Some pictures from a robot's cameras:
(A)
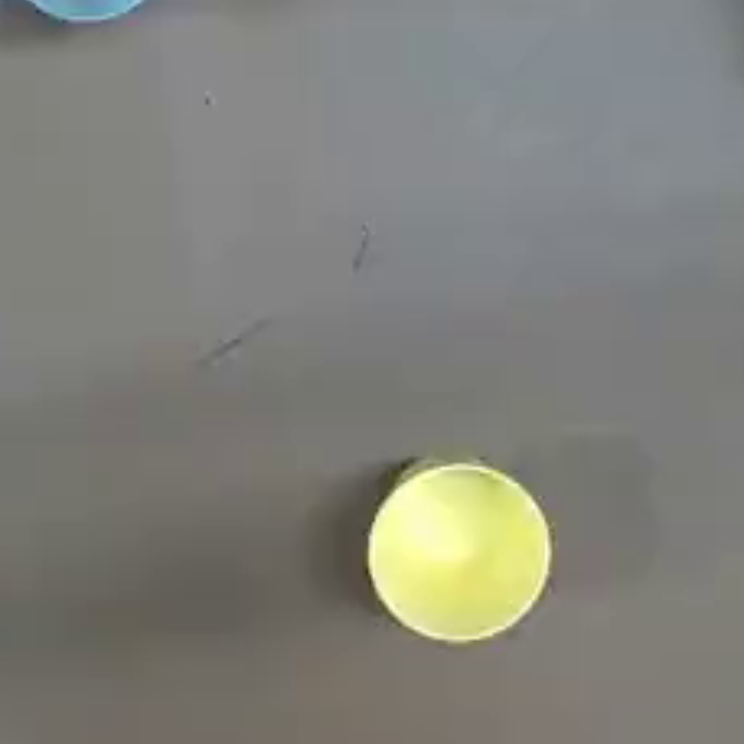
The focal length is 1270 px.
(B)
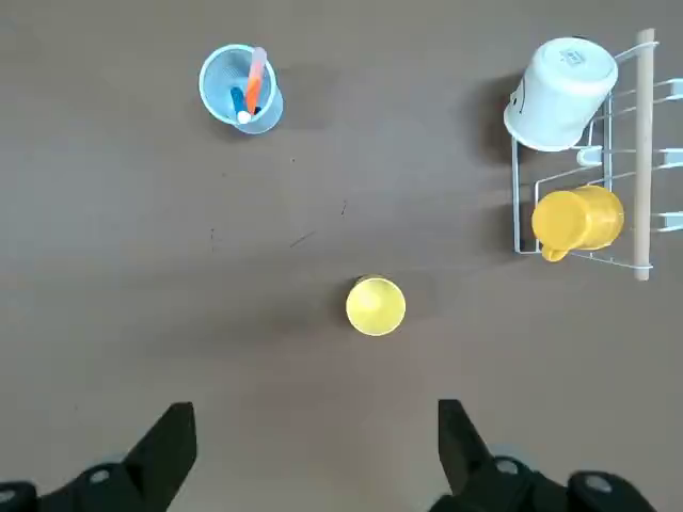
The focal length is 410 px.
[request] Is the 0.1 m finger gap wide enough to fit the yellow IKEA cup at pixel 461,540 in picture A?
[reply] yep
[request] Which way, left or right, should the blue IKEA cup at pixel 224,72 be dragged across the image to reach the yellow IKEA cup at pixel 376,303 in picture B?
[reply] right
